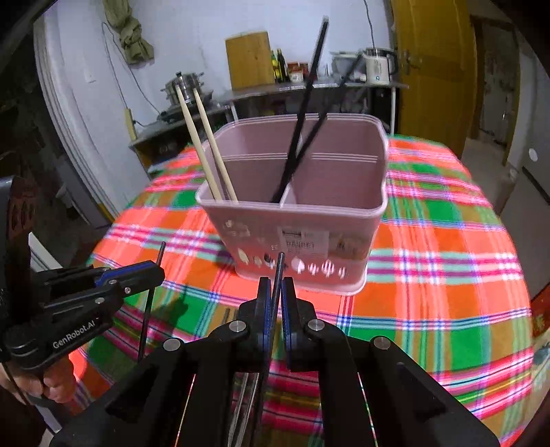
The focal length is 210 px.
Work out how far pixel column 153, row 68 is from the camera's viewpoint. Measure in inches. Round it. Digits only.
43
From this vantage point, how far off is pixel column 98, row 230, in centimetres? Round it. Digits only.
162
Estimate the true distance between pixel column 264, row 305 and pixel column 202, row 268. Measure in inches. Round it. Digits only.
7
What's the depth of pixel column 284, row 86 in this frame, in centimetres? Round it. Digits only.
106
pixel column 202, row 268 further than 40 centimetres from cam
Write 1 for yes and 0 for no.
0
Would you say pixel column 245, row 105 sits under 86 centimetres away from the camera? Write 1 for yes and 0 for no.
0
